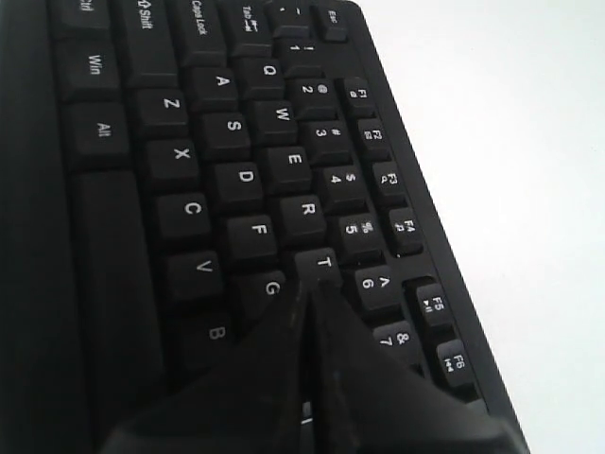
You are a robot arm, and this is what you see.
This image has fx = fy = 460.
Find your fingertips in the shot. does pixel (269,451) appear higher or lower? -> Pixel (269,451) is lower in the shot.
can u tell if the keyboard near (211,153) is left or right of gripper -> Aligning the TCP with the keyboard near (211,153) requires a shift to the left.
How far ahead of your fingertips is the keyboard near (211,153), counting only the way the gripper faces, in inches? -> The keyboard near (211,153) lies ahead of the gripper tips, along the gripper axis, by 1.8 inches.
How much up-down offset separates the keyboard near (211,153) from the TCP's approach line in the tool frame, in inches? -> In the gripper's frame, the keyboard near (211,153) sits relative to its pointing line, up or down, at 1.5 inches up.
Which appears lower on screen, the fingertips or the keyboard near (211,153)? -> In the camera image, the fingertips appear lower than the keyboard near (211,153).
